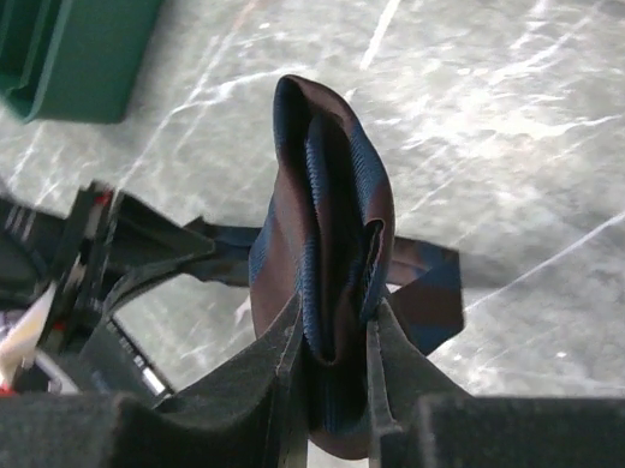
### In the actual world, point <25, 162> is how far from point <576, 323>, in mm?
618 mm

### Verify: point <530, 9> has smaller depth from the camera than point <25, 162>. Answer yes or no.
yes

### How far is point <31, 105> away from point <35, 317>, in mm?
273 mm

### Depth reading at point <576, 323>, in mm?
281 mm

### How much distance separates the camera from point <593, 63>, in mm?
273 mm

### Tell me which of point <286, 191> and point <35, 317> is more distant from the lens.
point <35, 317>

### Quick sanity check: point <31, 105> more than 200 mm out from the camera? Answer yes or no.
yes

